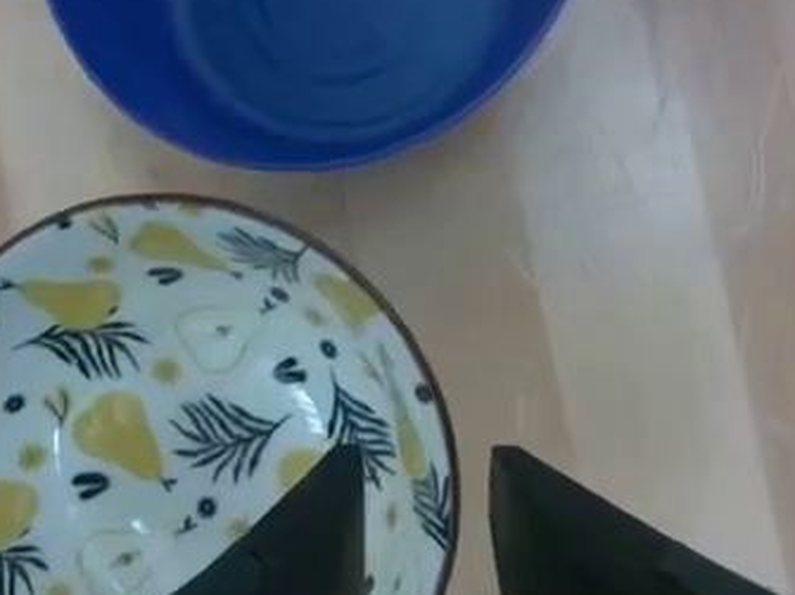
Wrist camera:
| the blue bowl at 297,36 up/down offset (gripper frame) | 59 millimetres up |
| lateral correction for the blue bowl at 297,36 | left |
| left/right shift for the patterned bowl at 162,349 | 54 millimetres to the left |
